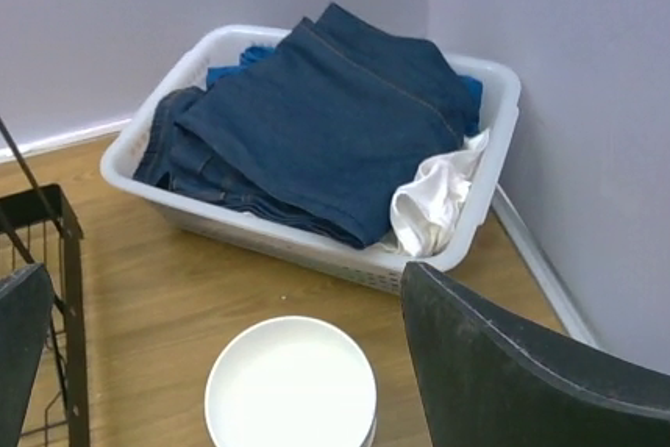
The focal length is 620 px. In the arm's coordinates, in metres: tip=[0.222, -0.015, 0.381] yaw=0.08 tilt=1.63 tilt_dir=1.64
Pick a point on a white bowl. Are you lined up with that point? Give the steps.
White bowl: pixel (291, 389)
Going straight down, the gripper lands: below the picture
Error right in the picture ≈ -0.011 m
Error up in the picture ≈ 0.107 m
Picture right, in the arm's axes = (cos(yaw), sin(yaw)) = (cos(0.08), sin(0.08)) = (0.997, 0.080)
Picture up, in the arm's axes = (-sin(yaw), cos(yaw)) = (-0.080, 0.997)
Move = error right × picture right + error up × picture up = -0.011 × (0.997, 0.080) + 0.107 × (-0.080, 0.997) = (-0.020, 0.106) m
New position = tip + move = (0.222, -0.015) + (-0.020, 0.106) = (0.202, 0.091) m
Distance to move = √((-0.020)² + 0.106²) = 0.108 m
Lined up (within 0.02 m)? 0.108 ≥ 0.02, so no
